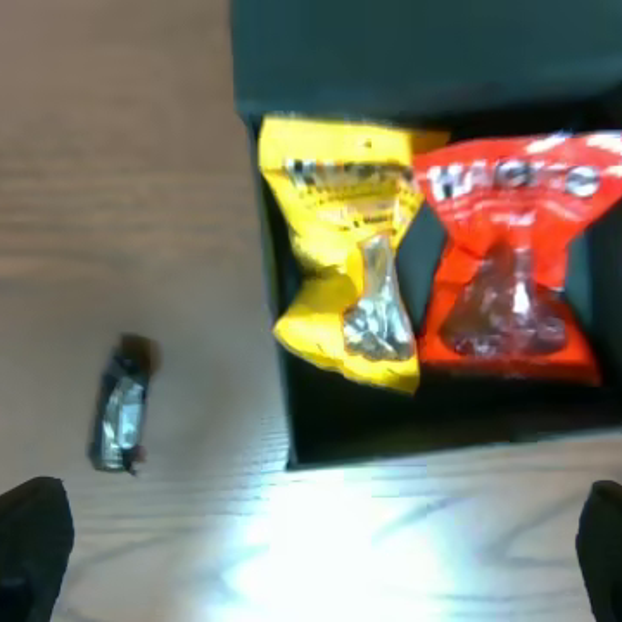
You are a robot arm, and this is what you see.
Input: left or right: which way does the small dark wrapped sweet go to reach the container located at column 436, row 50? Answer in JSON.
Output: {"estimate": "right"}
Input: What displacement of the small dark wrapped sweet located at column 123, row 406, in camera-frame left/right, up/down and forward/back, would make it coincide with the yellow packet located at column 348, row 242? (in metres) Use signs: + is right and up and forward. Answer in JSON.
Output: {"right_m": 0.135, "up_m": 0.094, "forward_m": -0.054}
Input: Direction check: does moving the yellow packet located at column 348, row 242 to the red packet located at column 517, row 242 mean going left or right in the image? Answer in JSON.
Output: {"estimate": "right"}
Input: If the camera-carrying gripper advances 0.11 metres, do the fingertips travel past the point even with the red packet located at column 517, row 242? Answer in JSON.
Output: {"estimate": false}
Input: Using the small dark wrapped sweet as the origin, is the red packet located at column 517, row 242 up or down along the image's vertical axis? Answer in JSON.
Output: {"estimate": "up"}
